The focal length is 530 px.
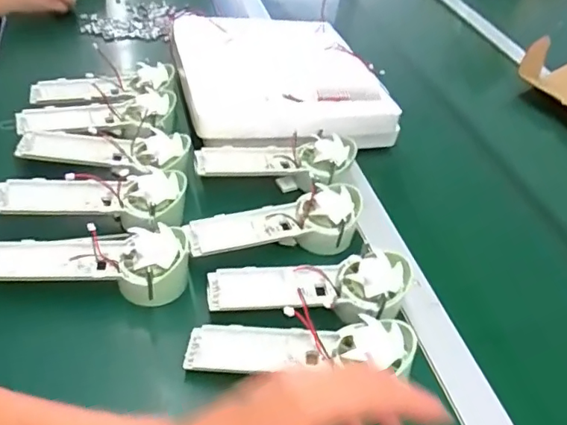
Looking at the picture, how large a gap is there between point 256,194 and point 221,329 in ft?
0.68

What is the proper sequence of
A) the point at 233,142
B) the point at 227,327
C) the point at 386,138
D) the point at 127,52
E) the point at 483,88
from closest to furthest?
the point at 227,327 < the point at 233,142 < the point at 386,138 < the point at 127,52 < the point at 483,88

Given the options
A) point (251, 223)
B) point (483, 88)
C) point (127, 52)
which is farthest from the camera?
point (483, 88)

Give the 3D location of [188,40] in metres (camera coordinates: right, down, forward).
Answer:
(-0.128, -0.231, 0.720)

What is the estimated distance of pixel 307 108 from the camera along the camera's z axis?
60.1cm

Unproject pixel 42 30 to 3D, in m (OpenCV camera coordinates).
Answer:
(-0.372, -0.282, 0.821)

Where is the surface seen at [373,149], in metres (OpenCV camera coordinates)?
(0.113, -0.080, 0.680)

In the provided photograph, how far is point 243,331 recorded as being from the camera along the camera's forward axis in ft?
1.43

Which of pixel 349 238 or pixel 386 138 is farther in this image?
pixel 386 138

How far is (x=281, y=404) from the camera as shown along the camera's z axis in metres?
0.29

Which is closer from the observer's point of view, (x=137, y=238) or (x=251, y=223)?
(x=137, y=238)

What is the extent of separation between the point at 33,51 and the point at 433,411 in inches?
30.98

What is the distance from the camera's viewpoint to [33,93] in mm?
654

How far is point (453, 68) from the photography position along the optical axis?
1.50 m

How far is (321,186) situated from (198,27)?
328mm

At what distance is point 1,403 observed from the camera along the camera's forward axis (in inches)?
11.95

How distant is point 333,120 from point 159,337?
1.016ft

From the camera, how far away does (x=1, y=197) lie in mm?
496

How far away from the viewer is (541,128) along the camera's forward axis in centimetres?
80.3

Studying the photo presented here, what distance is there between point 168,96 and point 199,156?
108mm

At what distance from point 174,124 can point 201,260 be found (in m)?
0.20

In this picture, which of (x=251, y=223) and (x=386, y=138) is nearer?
(x=251, y=223)

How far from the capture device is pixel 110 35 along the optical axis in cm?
84.0
